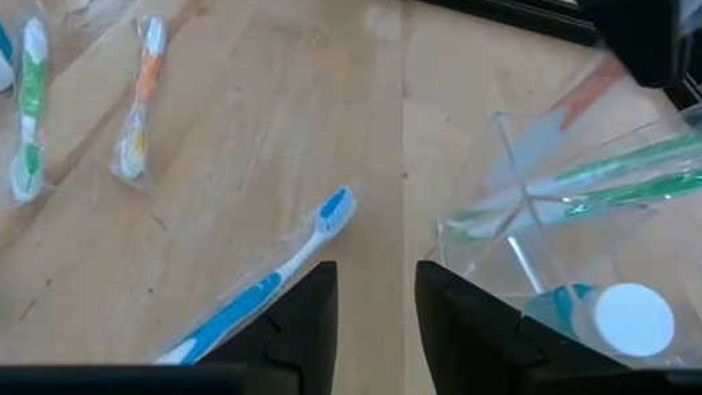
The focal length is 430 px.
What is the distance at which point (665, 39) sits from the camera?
0.158 m

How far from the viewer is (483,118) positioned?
1.168ft

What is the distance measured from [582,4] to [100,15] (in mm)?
328

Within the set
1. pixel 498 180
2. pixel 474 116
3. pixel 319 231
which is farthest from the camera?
pixel 474 116

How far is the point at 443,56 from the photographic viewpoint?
0.413 metres

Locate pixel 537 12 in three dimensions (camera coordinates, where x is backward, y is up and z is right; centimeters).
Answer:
(-49.8, 20.9, 21.0)

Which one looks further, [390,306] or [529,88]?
[529,88]

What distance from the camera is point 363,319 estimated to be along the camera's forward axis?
206 mm

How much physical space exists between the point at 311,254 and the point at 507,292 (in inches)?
4.32

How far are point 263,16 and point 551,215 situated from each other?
29.7 centimetres

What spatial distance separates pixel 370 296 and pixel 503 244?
0.097 metres

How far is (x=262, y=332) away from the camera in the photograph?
0.067 metres

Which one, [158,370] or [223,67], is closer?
[158,370]

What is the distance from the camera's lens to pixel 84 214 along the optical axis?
0.206 metres

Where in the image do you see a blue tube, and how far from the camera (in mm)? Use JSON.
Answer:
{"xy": [619, 320], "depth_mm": 137}

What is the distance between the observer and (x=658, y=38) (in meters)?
0.159

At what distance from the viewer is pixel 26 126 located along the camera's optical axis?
230 mm

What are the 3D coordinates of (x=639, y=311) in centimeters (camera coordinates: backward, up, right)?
(-13.7, -3.6, 9.0)
